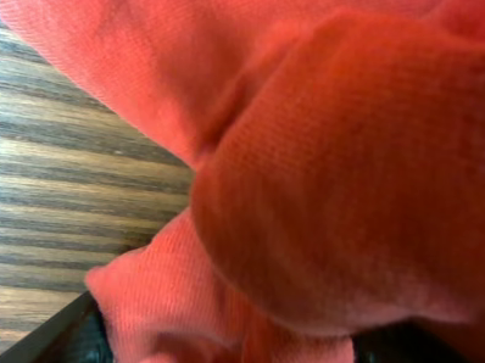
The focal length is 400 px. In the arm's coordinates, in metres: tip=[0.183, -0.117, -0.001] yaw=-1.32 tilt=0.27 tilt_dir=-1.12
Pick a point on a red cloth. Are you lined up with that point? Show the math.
Red cloth: at (377, 81)
Spot straight below the gripper: (231, 301)
Error right in the image ≈ 0.014 m
Error up in the image ≈ 0.057 m
Image right, in the arm's axes = (cos(yaw), sin(yaw)) = (cos(-1.32), sin(-1.32)) = (0.248, -0.969)
Image up, in the arm's axes = (-sin(yaw), cos(yaw)) = (0.969, 0.248)
Move = error right × image right + error up × image up = 0.014 × (0.248, -0.969) + 0.057 × (0.969, 0.248) = (0.059, 0.001) m
New position = tip + move = (0.183, -0.117) + (0.059, 0.001) = (0.242, -0.116) m
Distance to move = √(0.059² + 0.001²) = 0.059 m
Lined up (within 0.02 m)? 0.059 ≥ 0.02, so no
